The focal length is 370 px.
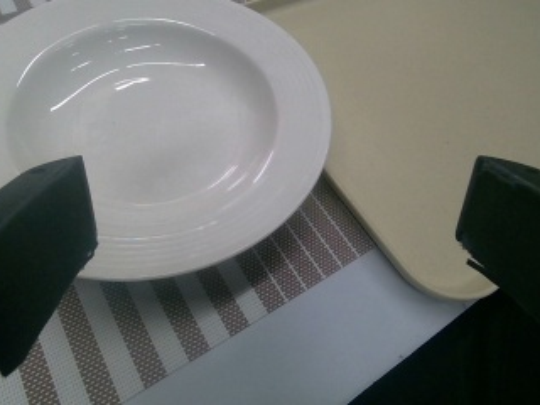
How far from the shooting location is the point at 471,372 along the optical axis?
19.2 centimetres

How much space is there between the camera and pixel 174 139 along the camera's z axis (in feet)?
0.741

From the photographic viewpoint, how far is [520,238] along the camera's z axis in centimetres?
7.5

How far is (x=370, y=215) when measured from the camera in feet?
0.737

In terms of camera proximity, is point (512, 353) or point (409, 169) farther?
point (409, 169)

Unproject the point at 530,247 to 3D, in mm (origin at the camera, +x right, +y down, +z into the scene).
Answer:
(50, 9, 73)

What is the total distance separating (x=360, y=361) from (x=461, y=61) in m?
0.254

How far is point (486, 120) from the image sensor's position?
0.275 meters

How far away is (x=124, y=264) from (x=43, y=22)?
0.174m

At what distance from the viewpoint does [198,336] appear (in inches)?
7.05

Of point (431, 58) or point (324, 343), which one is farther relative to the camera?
point (431, 58)

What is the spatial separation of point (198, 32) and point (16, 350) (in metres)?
0.236

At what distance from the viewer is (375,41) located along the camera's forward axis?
0.992 ft

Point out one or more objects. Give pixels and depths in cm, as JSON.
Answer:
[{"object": "plate", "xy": [130, 134], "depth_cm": 22.3}]

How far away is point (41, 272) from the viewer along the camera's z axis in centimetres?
6.7

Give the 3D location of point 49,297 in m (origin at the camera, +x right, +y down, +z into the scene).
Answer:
(-0.044, 0.019, 0.070)

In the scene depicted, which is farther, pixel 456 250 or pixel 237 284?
pixel 456 250

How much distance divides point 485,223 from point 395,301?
133mm
